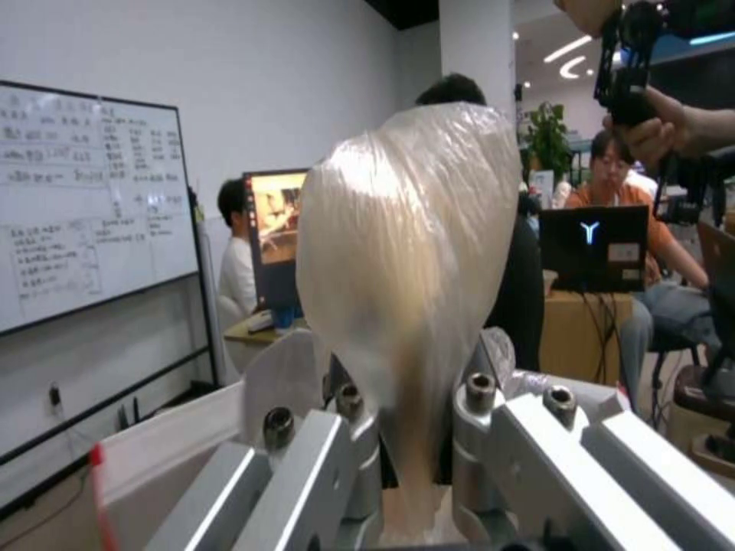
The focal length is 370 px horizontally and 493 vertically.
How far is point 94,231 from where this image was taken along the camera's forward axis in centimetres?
200.8

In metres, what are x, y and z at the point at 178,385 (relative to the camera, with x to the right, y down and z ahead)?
(-1.362, 0.575, 2.717)

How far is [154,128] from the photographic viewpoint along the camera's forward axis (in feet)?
7.549

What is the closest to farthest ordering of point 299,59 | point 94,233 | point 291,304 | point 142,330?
point 291,304, point 94,233, point 142,330, point 299,59

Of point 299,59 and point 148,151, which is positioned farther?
point 299,59

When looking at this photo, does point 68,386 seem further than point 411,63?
No

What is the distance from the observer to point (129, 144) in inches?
85.49

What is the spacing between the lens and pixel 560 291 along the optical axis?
142.2 centimetres

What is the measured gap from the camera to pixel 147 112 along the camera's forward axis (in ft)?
7.418

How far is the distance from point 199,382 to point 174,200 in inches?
41.66

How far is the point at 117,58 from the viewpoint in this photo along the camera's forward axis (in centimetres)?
221.9

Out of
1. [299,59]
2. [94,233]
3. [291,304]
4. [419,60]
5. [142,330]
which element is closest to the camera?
[291,304]

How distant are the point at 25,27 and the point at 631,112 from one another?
2567 mm

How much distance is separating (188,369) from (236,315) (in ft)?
3.608

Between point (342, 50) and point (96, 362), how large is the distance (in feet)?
11.706

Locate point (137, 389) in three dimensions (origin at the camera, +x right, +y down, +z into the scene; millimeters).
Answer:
(-1490, 535, 2435)

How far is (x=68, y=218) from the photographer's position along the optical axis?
1894 millimetres

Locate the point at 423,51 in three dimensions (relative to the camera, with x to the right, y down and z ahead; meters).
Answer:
(0.866, -2.532, 5.457)

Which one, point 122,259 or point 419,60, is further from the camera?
point 419,60

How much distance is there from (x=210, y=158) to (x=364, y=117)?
2.572 m

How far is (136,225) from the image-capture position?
7.286 feet

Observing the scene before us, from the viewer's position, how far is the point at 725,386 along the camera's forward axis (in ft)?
3.723

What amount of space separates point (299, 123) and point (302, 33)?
27.81 inches
